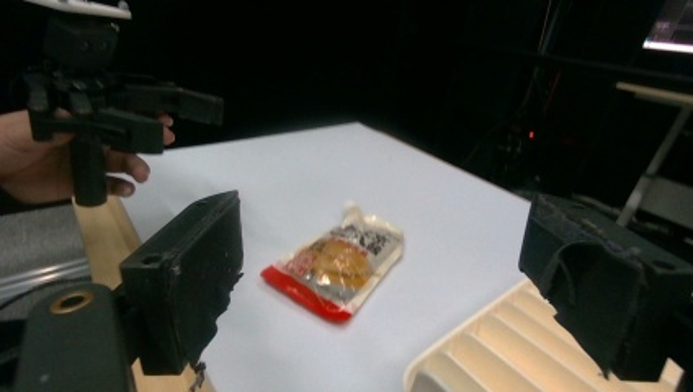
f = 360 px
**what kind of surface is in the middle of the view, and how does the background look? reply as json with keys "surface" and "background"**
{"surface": "white tabletop", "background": "dark"}

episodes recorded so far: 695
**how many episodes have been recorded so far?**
695 episodes

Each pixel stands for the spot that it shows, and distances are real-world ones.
**What distance is there between the spot at pixel (66, 105) and the spot at pixel (35, 213)?**
About 61.7 inches.

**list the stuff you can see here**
a packet with a red end, a cream ridged tray, a white table, black gripper jaws, and a hand holding a black device.

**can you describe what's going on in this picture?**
a small packaged item with a red end is lying on a white table, between the two dark jaws of a gripper. a cream ridged tray is at the lower right, and at the upper left a hand is holding a black device. the background is mostly dark.

**How far apart are the pouch at (339, 267) and the spot at pixel (257, 157) in real space, point to point?**
Approximately 12.3 inches.

**which of the spot at pixel (538, 129) and the pouch at (339, 267) does the camera see from farther away**
Probably the spot at pixel (538, 129).

**Could you estimate how far the spot at pixel (35, 213) is from the camera?**
Maybe 55.3 inches.

